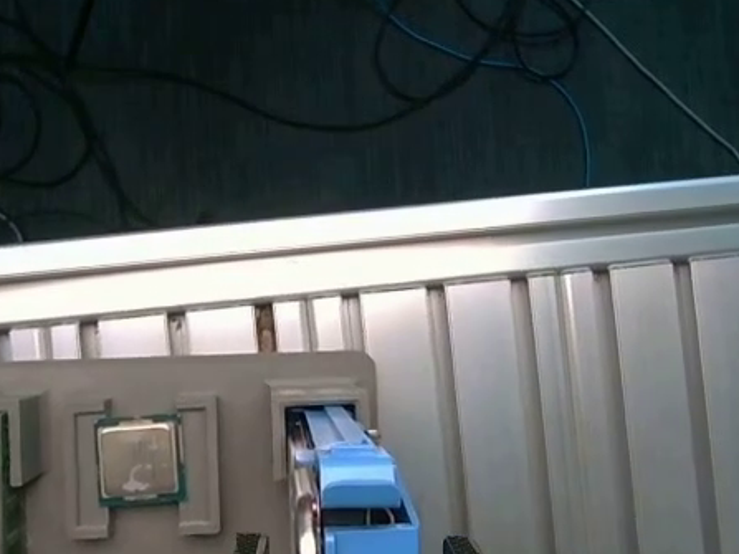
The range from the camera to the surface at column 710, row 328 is 12.7in.
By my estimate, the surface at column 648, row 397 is 12.5in from the camera.
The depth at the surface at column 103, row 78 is 43.3in.
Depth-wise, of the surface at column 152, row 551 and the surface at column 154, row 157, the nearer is the surface at column 152, row 551.
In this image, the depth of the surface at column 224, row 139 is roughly 44.0in.
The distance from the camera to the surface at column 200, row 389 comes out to 11.1in.
